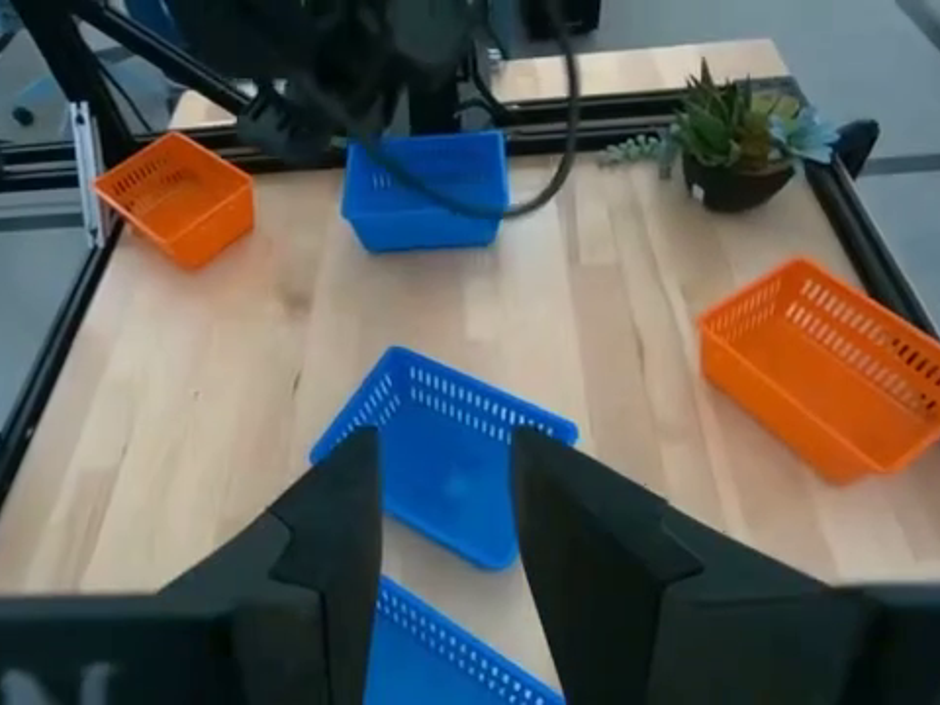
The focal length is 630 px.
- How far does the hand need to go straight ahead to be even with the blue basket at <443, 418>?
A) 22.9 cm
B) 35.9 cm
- B
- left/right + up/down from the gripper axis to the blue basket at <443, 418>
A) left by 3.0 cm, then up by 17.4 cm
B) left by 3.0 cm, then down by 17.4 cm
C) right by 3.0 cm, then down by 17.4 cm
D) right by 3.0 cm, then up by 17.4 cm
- C
